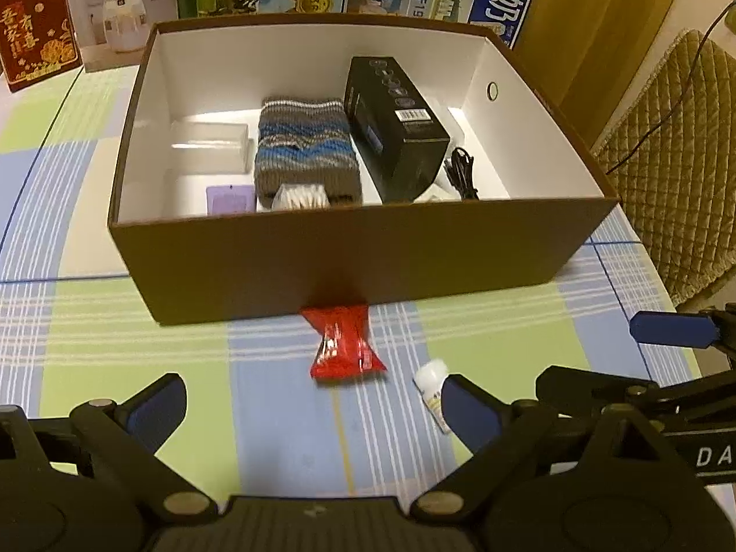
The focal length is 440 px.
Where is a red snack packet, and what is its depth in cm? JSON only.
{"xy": [346, 355], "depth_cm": 28.0}
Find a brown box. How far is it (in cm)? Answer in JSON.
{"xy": [236, 58], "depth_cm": 37.3}
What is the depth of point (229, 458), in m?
0.262
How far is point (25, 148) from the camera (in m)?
0.388
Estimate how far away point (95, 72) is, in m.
0.465
